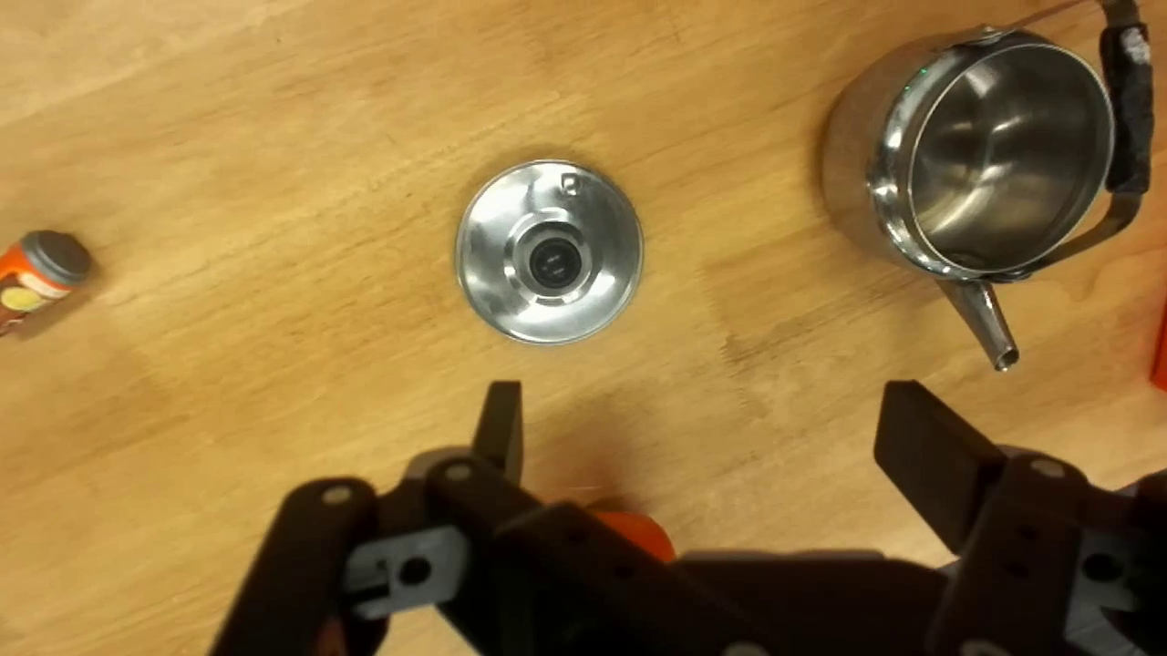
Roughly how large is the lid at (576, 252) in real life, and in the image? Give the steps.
True size ≈ 9.6 cm
Opposite edges: (455, 252), (644, 252)
Size in the image = 644 - 455 = 189 px
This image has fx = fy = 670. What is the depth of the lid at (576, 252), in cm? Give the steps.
Depth = focal length * true size / size in the image = 670 * 9.6 / 189 = 34.0 cm
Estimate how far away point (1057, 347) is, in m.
0.41
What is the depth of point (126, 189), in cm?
31.1
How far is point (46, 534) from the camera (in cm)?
36.1
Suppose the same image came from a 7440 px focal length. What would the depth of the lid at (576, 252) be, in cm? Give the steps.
Depth = focal length * true size / size in the image = 7440 * 9.6 / 189 = 377.9 cm
